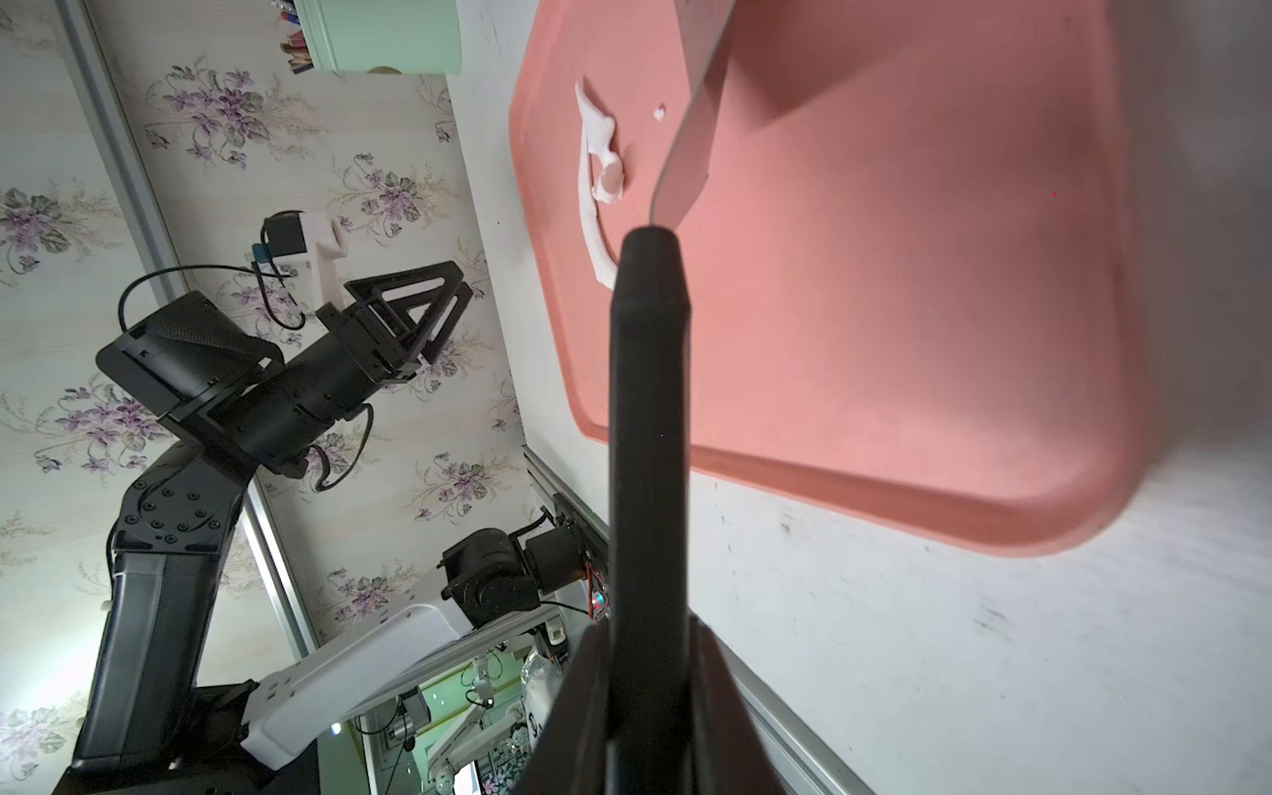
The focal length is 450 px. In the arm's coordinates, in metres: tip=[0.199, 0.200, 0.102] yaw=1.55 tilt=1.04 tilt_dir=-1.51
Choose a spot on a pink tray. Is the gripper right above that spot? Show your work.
Pink tray: pixel (907, 238)
Going straight down, the gripper lands at: (924, 483)
Gap right in the picture: about -0.026 m
Gap up in the picture: about 0.064 m
Picture right, in the arm's axes = (cos(yaw), sin(yaw)) = (cos(1.55), sin(1.55)) = (0.021, 1.000)
Picture up, in the arm's axes = (-sin(yaw), cos(yaw)) = (-1.000, 0.021)
Move = gap right * picture right + gap up * picture up = -0.026 * (0.021, 1.000) + 0.064 * (-1.000, 0.021) = (-0.065, -0.025) m
Target = tip + move = (0.199, 0.200) + (-0.065, -0.025) = (0.134, 0.175) m
Distance to move = sqrt((-0.065)^2 + (-0.025)^2) = 0.070 m
Lined up (within 0.02 m)? 0.070 >= 0.02, so no
